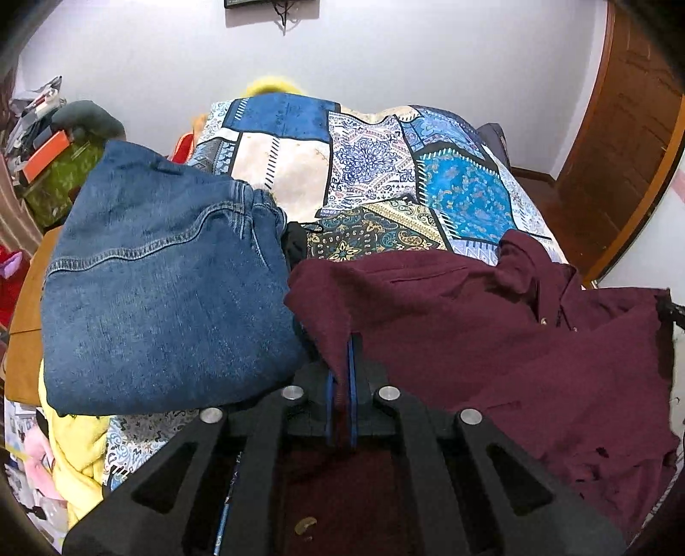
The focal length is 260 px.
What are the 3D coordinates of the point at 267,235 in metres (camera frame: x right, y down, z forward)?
(-0.058, -0.031, 0.192)

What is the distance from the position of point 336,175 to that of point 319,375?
1.332 ft

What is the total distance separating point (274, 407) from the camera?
70 mm

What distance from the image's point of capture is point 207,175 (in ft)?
0.760

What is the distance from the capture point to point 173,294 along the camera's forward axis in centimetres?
13.6

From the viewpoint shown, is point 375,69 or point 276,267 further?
point 375,69

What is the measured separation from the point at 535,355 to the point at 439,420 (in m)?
0.171

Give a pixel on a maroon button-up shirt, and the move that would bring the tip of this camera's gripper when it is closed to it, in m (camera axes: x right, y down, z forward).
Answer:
[471,321], offset (0.092, -0.002, 0.042)

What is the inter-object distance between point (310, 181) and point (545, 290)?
37.5 centimetres

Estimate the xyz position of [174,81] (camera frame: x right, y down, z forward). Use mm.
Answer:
(-795, -910, 772)

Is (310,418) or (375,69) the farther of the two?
(375,69)

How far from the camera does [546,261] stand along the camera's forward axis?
22.1 centimetres

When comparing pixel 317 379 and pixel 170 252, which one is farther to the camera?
pixel 170 252

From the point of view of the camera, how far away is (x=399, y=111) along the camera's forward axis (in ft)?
1.717

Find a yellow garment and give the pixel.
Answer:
(77, 449)

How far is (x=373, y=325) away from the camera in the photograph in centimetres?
15.0

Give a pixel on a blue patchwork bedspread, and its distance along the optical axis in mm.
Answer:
[364, 163], 463 mm

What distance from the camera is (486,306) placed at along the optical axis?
0.193 metres

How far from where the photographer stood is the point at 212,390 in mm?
120

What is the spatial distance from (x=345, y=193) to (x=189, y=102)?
1.118 metres
